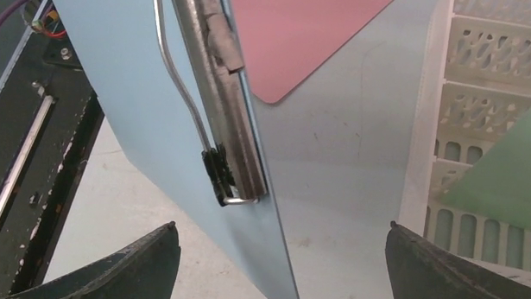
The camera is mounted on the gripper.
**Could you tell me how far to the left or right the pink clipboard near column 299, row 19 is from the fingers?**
right 2.0 cm

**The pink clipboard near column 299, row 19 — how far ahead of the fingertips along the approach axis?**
39.8 cm

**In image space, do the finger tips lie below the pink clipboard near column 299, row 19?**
yes

